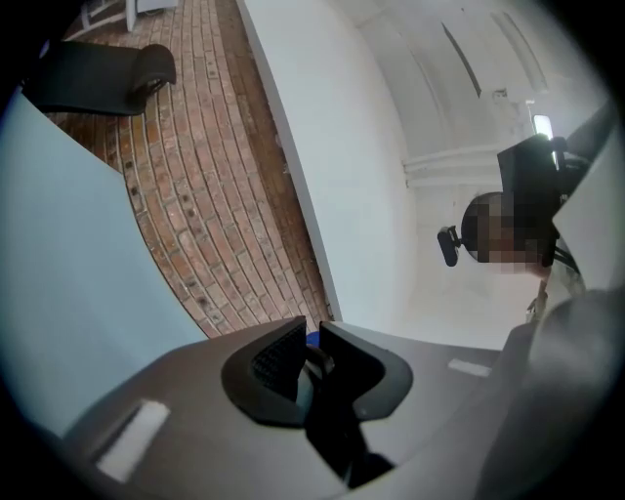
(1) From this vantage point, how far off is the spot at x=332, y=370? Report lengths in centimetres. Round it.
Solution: 8
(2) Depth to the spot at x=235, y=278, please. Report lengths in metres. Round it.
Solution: 0.60
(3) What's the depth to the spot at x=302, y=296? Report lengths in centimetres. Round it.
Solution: 85
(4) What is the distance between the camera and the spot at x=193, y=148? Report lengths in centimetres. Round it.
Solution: 42
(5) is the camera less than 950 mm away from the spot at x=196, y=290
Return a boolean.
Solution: true
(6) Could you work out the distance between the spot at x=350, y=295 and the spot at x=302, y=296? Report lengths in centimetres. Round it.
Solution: 30
